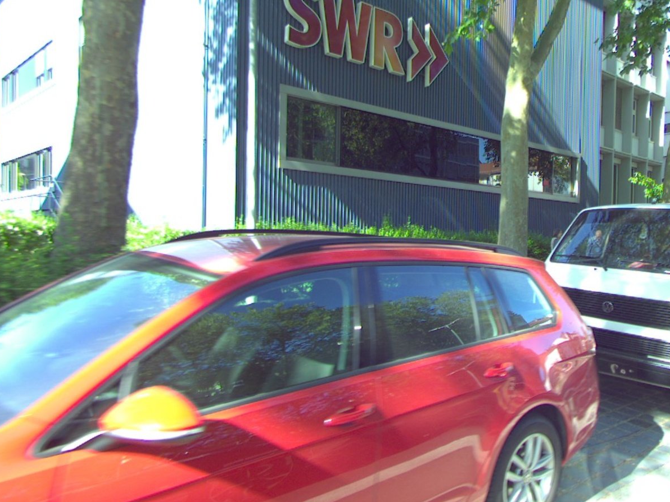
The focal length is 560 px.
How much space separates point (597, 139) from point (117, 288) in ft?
76.9

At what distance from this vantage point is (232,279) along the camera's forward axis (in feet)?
6.53

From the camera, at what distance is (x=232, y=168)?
12642mm

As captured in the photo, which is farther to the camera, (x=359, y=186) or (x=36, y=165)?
(x=36, y=165)

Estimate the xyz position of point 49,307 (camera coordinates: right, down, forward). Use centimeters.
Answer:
(-113, 22, 230)

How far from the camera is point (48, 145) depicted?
2267cm

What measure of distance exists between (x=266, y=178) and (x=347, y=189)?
2.36 metres

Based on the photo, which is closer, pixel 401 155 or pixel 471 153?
pixel 401 155

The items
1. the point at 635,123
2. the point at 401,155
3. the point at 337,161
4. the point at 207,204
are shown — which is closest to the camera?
the point at 207,204

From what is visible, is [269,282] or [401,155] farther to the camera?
[401,155]

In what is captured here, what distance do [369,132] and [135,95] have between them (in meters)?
10.8

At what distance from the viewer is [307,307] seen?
3.68 m

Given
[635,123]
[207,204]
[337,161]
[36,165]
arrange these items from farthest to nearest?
[635,123] > [36,165] > [337,161] > [207,204]

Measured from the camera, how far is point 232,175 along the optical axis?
12675 mm

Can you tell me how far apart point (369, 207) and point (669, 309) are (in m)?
10.8

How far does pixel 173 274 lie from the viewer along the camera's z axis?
7.08ft

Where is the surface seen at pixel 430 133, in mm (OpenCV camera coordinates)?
(2814, -3335, 16284)

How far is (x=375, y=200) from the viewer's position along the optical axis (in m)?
15.2

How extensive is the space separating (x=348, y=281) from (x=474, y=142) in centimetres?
1630

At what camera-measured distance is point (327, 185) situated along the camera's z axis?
14180mm

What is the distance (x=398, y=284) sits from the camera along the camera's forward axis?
2990mm

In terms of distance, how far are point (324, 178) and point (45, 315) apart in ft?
39.6

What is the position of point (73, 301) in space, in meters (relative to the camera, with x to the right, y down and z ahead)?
(-1.02, 0.19, 2.27)
